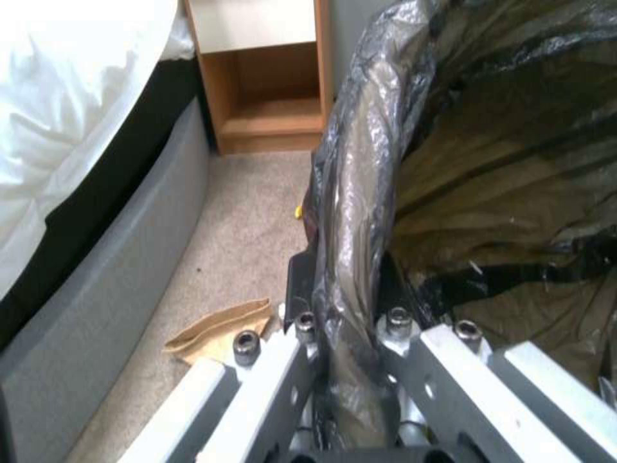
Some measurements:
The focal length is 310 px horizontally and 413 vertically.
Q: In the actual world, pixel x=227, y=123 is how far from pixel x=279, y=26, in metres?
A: 0.379 metres
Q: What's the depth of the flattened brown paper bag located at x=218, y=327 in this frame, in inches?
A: 27.7 inches
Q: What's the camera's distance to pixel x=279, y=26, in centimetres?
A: 95.3 centimetres
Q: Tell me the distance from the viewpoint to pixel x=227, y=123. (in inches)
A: 48.2 inches
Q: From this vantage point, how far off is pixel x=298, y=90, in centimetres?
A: 134.7 centimetres
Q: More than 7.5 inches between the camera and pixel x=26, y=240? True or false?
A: true
